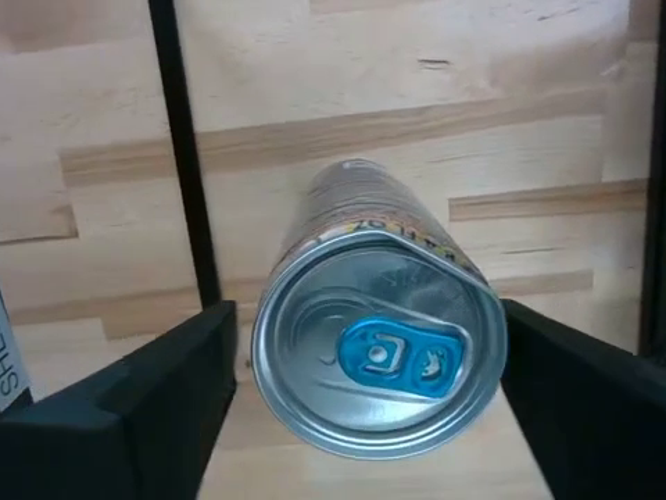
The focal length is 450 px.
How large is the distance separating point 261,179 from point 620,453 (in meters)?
0.19

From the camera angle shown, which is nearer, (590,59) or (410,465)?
(590,59)

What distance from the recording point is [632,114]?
211 millimetres

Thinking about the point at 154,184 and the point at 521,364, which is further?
the point at 154,184

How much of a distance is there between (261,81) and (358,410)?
164 millimetres

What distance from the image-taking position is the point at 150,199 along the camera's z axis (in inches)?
8.89

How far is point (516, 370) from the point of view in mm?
94

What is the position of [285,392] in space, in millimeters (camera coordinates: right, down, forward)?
(-10, 31, 98)

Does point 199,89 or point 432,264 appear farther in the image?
point 199,89

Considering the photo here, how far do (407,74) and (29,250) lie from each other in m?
0.21

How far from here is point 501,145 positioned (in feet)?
0.71

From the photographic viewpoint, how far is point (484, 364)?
0.308ft

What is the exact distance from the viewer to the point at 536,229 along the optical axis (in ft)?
0.74

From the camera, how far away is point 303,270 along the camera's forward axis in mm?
90

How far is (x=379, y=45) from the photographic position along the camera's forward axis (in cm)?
20.5

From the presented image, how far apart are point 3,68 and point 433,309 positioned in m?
0.23

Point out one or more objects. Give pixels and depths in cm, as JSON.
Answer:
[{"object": "blue-tabbed can", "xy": [378, 364], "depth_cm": 9.4}]

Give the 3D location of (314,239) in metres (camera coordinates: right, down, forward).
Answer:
(-0.004, -0.002, 0.090)
